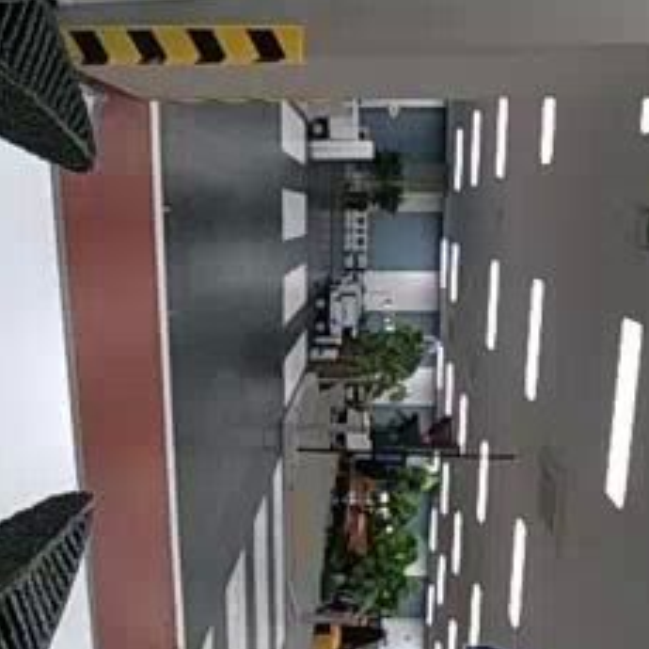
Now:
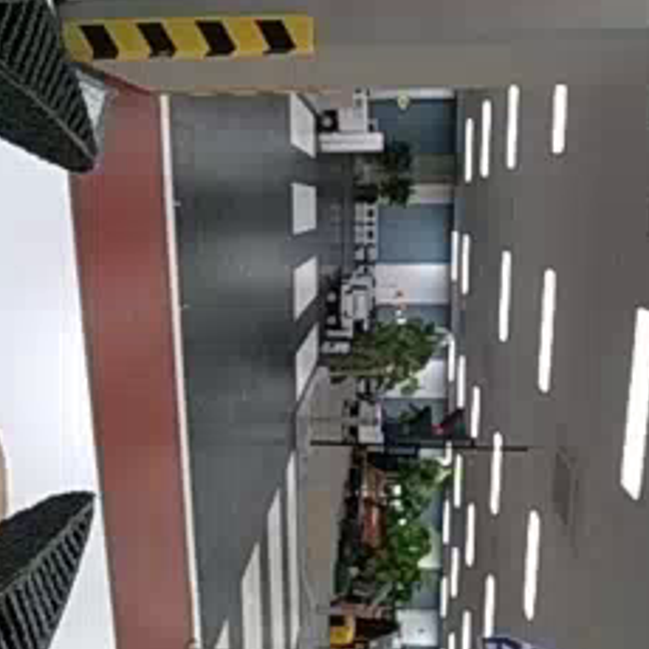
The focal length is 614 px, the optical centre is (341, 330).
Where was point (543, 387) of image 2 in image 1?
[530, 397]
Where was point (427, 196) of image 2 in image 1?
[417, 204]
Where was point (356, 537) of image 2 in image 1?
[343, 544]
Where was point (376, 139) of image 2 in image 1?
[366, 147]
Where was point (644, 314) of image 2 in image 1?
[630, 325]
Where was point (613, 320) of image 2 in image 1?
[600, 330]
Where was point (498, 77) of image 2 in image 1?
[488, 88]
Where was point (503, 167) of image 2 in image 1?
[493, 177]
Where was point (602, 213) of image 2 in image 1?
[589, 223]
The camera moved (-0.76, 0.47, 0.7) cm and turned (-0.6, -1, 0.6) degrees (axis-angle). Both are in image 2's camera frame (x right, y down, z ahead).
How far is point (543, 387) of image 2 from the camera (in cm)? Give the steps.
Match in image 1: (530, 397)
Lens distortion: small
With the camera's turn undone = (530, 397) rotated by (0.6, 1, -0.6) degrees = (542, 389)
Disparity in y = 389 - 387 = 2 px, too small to triangulate
Depth ≈ 648.5 cm
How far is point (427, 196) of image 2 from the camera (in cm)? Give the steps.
Match in image 1: (417, 204)
Lens distortion: small
With the camera's turn undone = (417, 204) rotated by (0.6, 1, -0.6) degrees = (427, 196)
Disparity in x = 427 - 427 = 0 px, too small to triangulate
Depth ≈ 1319.8 cm
